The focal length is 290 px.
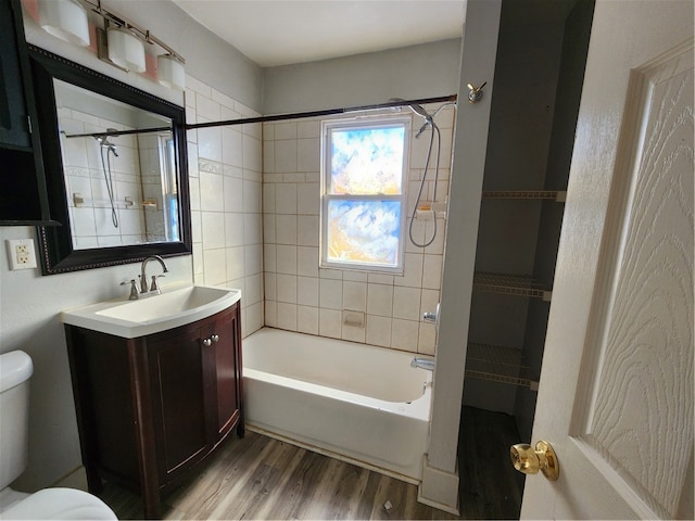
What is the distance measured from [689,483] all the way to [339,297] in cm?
212

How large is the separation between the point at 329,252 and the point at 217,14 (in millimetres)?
1664

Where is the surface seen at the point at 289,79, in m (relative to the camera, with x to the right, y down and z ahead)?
(-0.45, -1.41, 2.24)

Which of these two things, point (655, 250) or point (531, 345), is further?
point (531, 345)

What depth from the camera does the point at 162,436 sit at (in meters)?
1.22

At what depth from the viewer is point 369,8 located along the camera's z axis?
1612 millimetres

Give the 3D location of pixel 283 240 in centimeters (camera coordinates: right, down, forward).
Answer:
(-54, -17, 246)

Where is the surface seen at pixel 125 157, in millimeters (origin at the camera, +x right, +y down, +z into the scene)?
(-1138, -526, 1467)

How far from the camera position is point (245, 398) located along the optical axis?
5.92ft

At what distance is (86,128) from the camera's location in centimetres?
129

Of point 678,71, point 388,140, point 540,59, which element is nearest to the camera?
point 678,71

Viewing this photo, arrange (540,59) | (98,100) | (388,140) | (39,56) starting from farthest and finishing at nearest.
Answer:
(388,140) > (540,59) > (98,100) > (39,56)

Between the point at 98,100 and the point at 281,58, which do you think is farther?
the point at 281,58

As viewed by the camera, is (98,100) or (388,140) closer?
(98,100)

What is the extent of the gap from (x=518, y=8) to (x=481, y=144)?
1.04 meters

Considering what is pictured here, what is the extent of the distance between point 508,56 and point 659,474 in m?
2.05

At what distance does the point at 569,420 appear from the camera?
0.48 metres

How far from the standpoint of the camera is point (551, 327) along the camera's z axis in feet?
1.89

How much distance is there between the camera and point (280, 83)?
89.2 inches

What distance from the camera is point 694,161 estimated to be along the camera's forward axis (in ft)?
0.97

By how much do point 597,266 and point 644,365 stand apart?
15cm

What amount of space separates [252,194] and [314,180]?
1.71 feet

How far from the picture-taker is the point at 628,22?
41 centimetres
